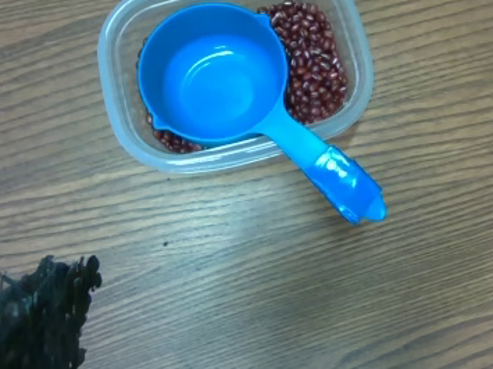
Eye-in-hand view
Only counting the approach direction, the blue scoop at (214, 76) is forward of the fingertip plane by 21.9 cm.
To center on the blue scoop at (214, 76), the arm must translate left.
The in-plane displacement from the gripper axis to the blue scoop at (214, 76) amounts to 6.6 cm to the left and 2.6 cm down.
